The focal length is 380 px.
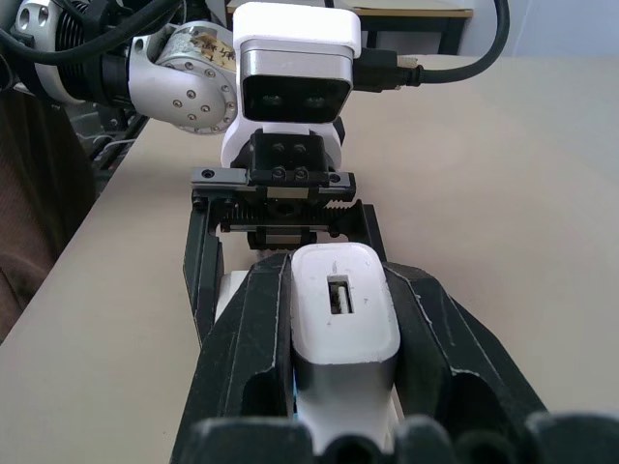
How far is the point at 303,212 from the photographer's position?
19.3 cm

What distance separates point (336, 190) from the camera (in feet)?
0.579

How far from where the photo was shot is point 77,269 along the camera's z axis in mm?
226

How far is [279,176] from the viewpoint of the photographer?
170 millimetres

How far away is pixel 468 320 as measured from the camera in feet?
0.223

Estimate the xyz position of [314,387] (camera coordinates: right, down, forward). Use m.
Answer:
(0.002, 0.032, 0.077)

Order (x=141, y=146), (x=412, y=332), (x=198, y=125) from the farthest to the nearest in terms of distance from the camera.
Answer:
1. (x=141, y=146)
2. (x=198, y=125)
3. (x=412, y=332)

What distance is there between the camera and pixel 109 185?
0.314m

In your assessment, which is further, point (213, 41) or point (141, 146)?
point (141, 146)

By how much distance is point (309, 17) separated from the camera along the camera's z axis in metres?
0.129

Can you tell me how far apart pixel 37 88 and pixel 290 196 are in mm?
192

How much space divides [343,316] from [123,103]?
0.239m

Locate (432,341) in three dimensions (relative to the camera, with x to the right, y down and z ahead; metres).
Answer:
(0.021, 0.019, 0.064)

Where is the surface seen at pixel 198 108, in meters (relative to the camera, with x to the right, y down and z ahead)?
(-0.069, -0.079, 0.246)

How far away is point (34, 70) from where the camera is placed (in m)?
0.229

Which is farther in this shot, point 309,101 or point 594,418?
point 309,101

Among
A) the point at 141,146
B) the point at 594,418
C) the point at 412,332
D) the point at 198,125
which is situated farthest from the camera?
the point at 141,146

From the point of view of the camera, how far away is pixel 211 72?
0.765 ft

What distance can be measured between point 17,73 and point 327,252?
25.6 centimetres

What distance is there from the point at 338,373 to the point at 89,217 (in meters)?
0.259

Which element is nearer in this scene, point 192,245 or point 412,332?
point 412,332

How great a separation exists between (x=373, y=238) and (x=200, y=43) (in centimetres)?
16.5

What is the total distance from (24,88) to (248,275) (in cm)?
27.5
